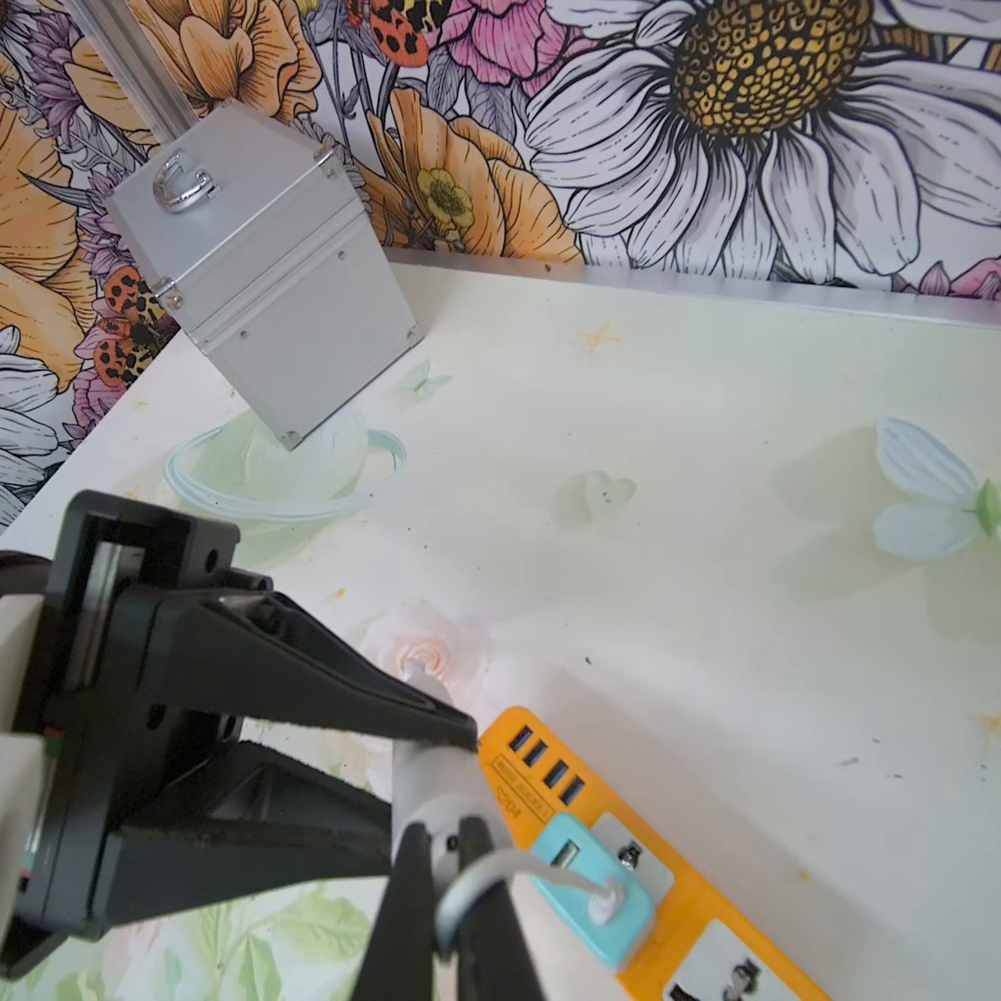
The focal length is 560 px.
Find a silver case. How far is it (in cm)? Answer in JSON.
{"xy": [265, 265], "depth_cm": 40.7}
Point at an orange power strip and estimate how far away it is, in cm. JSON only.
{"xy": [704, 957], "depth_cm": 20.2}
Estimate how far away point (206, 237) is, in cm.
39.9
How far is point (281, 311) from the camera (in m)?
0.431
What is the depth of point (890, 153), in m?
0.328
